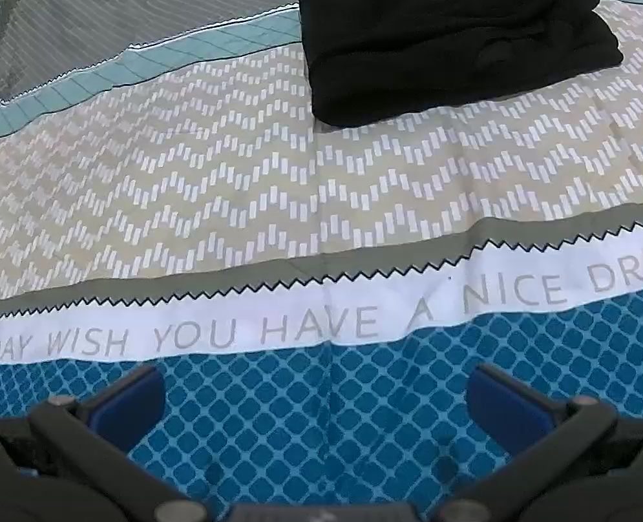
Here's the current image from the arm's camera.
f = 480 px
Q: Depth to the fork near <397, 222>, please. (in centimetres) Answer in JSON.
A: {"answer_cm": null}
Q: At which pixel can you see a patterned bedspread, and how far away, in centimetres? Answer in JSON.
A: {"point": [194, 176], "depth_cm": 36.7}
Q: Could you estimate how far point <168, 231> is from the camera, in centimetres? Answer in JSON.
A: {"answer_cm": 33.7}
